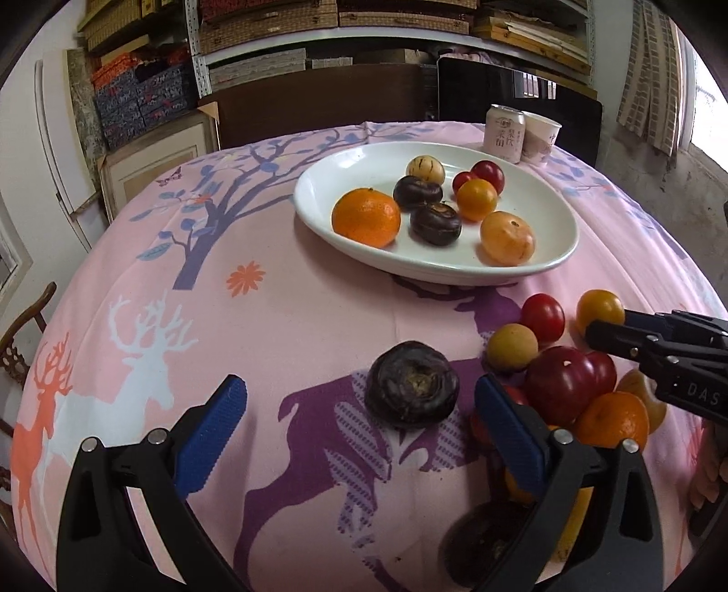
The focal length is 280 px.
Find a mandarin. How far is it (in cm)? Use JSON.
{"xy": [366, 217], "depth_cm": 17.3}
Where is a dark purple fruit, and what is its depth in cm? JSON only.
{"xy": [412, 390], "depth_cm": 11.4}
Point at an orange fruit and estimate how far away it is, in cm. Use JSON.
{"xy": [599, 310], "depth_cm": 12.7}
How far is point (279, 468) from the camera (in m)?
0.111
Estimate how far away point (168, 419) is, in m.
0.124
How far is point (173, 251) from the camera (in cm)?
23.5
